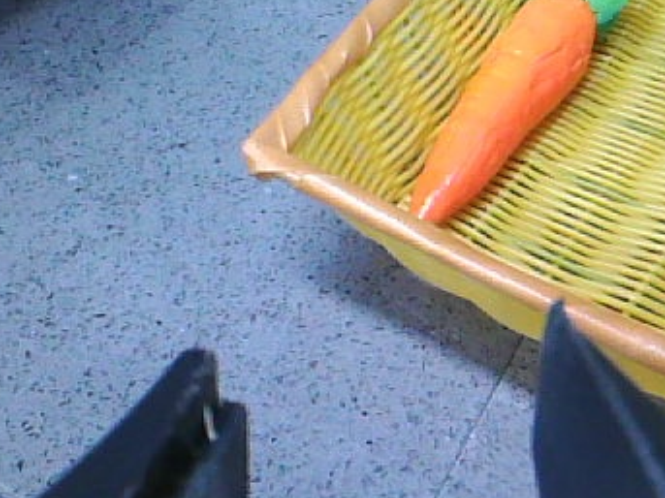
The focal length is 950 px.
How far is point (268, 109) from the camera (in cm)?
42.7
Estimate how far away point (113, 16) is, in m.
0.464
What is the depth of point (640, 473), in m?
0.080
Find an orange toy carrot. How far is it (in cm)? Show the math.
Location: (538, 57)
Edge pixels: (499, 37), (571, 89)
Span in pixels = √((571 − 499)² + (89 − 37)²) = 89 px
Physical span ≈ 3.7 cm
Distance = focal length × physical span / span in pixels = 950 × 3.7 / 89 = 39.5 cm
